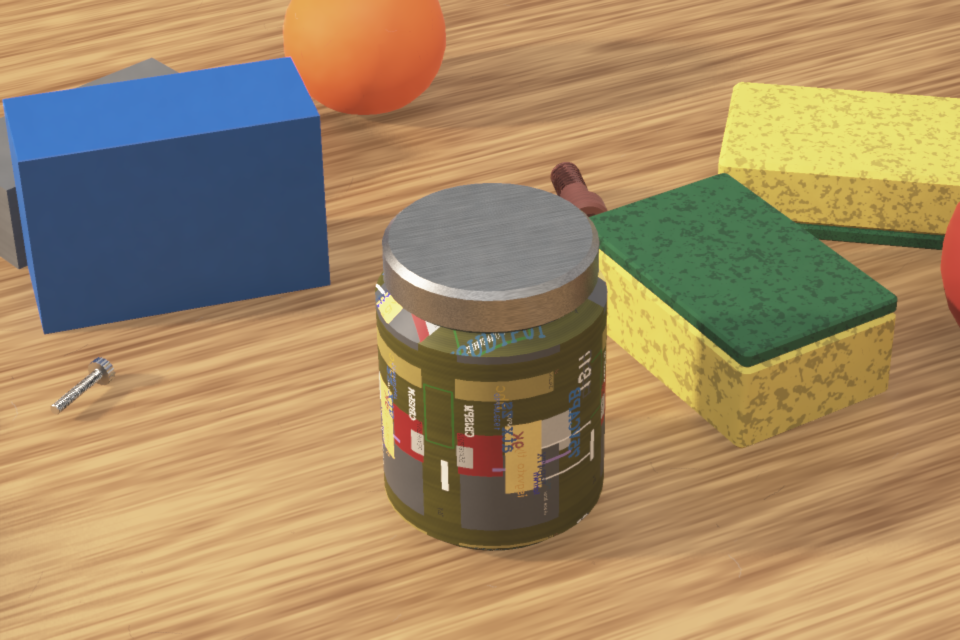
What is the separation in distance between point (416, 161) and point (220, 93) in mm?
124

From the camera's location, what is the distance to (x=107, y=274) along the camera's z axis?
0.801m

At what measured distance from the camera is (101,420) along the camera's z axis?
2.507 ft

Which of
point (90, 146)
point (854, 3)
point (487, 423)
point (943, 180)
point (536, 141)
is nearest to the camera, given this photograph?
point (487, 423)

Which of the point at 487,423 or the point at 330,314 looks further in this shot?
the point at 330,314

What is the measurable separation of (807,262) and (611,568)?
0.140 m

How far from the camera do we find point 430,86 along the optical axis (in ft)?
3.152

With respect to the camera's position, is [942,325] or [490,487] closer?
[490,487]

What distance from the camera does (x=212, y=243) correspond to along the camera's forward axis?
0.807 metres

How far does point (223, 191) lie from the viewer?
797 mm

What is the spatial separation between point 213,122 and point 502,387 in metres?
0.185

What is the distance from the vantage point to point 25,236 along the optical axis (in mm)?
816

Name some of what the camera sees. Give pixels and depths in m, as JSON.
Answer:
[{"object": "jar", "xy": [492, 365], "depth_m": 0.656}, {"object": "block", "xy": [169, 192], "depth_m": 0.791}]

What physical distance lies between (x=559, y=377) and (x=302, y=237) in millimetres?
181

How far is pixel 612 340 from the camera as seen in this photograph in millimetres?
800

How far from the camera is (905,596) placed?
26.90 inches

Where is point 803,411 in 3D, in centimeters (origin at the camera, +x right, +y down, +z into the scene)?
(10.9, 3.1, 75.0)

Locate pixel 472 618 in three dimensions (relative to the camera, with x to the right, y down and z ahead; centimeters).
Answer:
(-0.2, 9.1, 67.8)
